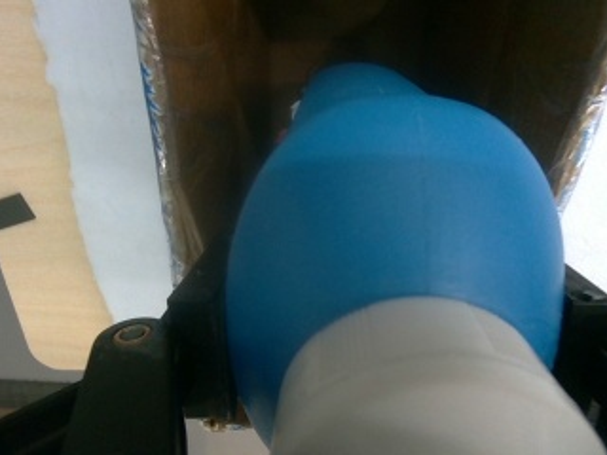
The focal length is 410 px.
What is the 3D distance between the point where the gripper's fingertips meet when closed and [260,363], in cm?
5.0

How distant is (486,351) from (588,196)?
11.18 inches

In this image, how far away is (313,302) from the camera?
6.5cm

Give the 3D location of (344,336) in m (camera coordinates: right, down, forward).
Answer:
(0.006, 0.015, 0.057)

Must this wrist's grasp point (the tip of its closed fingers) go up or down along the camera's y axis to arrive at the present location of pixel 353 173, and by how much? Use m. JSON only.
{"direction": "up", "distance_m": 0.016}

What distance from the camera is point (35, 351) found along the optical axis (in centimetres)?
36.6

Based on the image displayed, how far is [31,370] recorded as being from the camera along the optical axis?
1.20 m

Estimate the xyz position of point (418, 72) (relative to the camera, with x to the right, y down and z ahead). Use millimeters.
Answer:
(68, -91, 239)

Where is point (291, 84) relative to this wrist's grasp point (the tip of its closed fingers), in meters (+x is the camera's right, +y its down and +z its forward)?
(-0.023, -0.093, 0.134)

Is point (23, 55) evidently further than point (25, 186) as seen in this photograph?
No

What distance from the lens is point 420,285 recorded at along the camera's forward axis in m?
0.06

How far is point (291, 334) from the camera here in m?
0.07

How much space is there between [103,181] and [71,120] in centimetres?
4.2

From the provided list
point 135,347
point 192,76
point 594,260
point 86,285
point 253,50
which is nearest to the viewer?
point 135,347

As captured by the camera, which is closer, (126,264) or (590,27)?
(590,27)

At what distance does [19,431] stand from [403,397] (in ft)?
0.19

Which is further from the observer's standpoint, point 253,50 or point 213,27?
point 253,50

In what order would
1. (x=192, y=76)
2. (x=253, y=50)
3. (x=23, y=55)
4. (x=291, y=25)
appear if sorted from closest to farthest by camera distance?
(x=192, y=76)
(x=253, y=50)
(x=291, y=25)
(x=23, y=55)

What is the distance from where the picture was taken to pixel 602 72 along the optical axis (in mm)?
86

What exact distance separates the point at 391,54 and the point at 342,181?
0.656 feet

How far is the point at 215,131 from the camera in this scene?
133 mm

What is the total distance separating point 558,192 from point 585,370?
0.04m

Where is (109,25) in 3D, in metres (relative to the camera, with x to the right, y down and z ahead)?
(-0.112, -0.117, 0.244)

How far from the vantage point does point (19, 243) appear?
321 mm

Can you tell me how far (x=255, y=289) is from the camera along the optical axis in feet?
0.24

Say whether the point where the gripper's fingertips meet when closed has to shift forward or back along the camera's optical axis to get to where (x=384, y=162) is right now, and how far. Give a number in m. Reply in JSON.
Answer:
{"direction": "back", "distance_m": 0.046}
